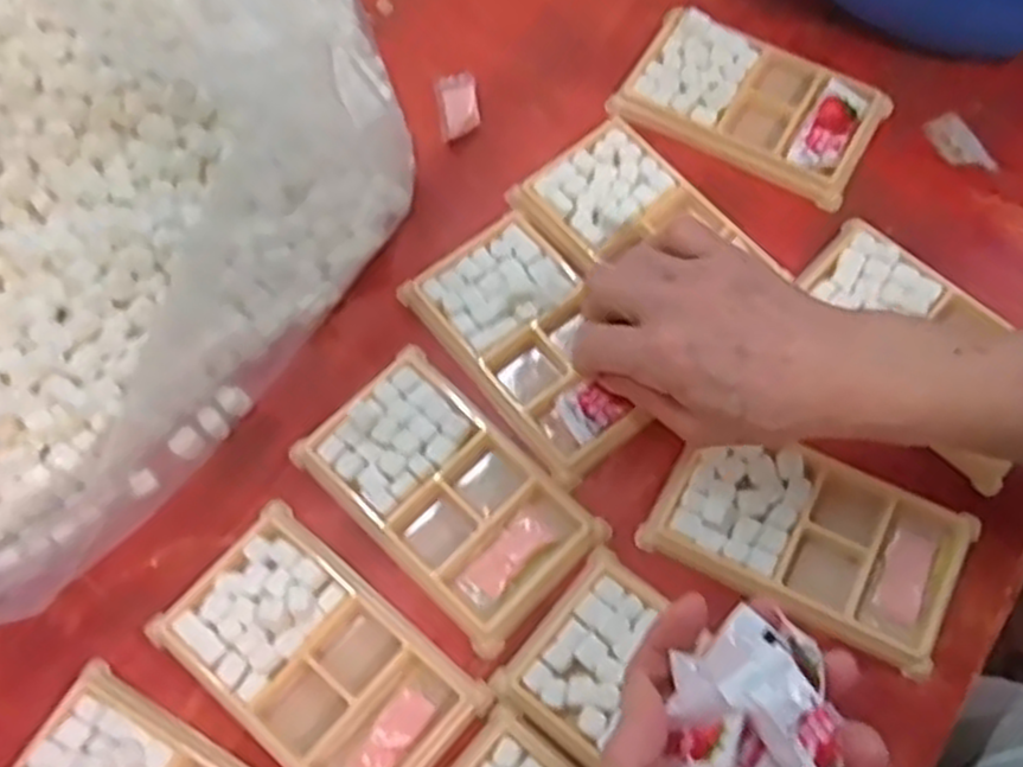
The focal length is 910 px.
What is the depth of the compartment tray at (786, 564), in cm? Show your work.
Edge pixels: (674, 466), (949, 600)
Real size ≈ 14.1 cm
Apparent size = √((949 − 674)² + (600 − 466)²) = 306 px
Distance from the camera = focal length × real size ÷ apparent size = 910 × 14.1 ÷ 306 = 41.9 cm
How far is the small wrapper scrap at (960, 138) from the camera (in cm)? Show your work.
Edge pixels: (947, 112), (992, 172)
Real size ≈ 4.1 cm
Apparent size = √((992 − 947)² + (172 − 112)²) = 75 px
Distance from the camera = focal length × real size ÷ apparent size = 910 × 4.1 ÷ 75 = 49.7 cm
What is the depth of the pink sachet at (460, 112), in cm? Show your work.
Edge pixels: (453, 74), (463, 136)
Real size ≈ 3.6 cm
Apparent size = √((463 − 453)² + (136 − 74)²) = 63 px
Distance from the camera = focal length × real size ÷ apparent size = 910 × 3.6 ÷ 63 = 52.0 cm
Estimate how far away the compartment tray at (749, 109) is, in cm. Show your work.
Edge pixels: (641, 54), (861, 154)
Real size ≈ 13.4 cm
Apparent size = √((861 − 641)² + (154 − 54)²) = 242 px
Distance from the camera = focal length × real size ÷ apparent size = 910 × 13.4 ÷ 242 = 50.4 cm
